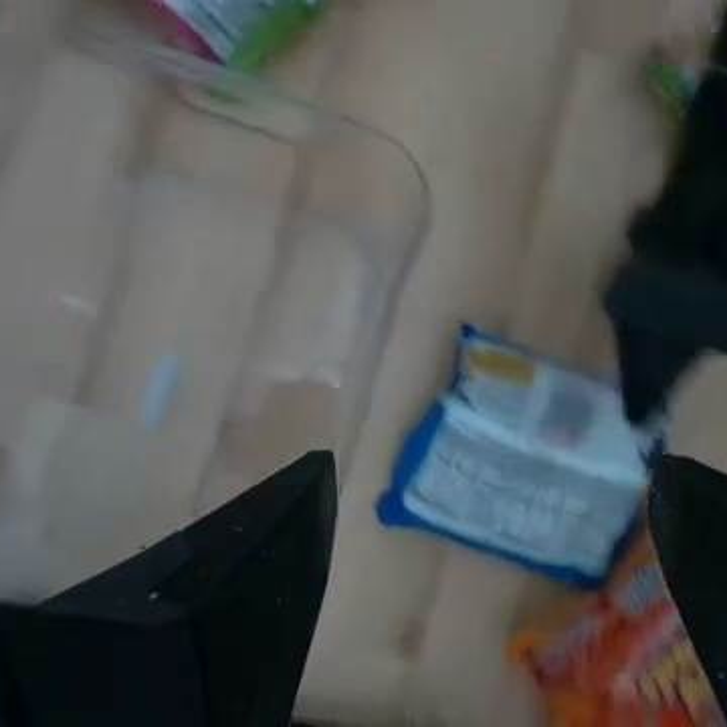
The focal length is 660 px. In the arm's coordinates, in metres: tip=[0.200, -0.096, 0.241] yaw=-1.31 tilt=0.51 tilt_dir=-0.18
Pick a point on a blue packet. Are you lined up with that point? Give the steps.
Blue packet: pixel (524, 463)
Spot straight below the gripper: (351, 455)
Error right in the image ≈ 0.088 m
Error up in the image ≈ -0.005 m
Image right, in the arm's axes = (cos(yaw), sin(yaw)) = (cos(-1.31), sin(-1.31)) = (0.258, -0.966)
Image up, in the arm's axes = (-sin(yaw), cos(yaw)) = (0.966, 0.258)
Move = error right × image right + error up × image up = 0.088 × (0.258, -0.966) + (-0.005) × (0.966, 0.258) = (0.018, -0.086) m
Target = tip + move = (0.200, -0.096) + (0.018, -0.086) = (0.218, -0.182) m
Length of the move = √(0.018² + (-0.086)²) = 0.088 m
Lined up (within 0.02 m)? 0.088 ≥ 0.02, so no
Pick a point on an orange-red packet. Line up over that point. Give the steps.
Orange-red packet: pixel (608, 655)
Spot straight below the gripper: (351, 455)
Error right in the image ≈ 0.134 m
Error up in the image ≈ -0.107 m
Image right, in the arm's axes = (cos(yaw), sin(yaw)) = (cos(-1.31), sin(-1.31)) = (0.258, -0.966)
Image up, in the arm's axes = (-sin(yaw), cos(yaw)) = (0.966, 0.258)
Move = error right × image right + error up × image up = 0.134 × (0.258, -0.966) + (-0.107) × (0.966, 0.258) = (-0.069, -0.157) m
Target = tip + move = (0.200, -0.096) + (-0.069, -0.157) = (0.131, -0.253) m
Length of the move = √((-0.069)² + (-0.157)²) = 0.171 m
Lined up already (within 0.02 m)? 0.171 ≥ 0.02, so no
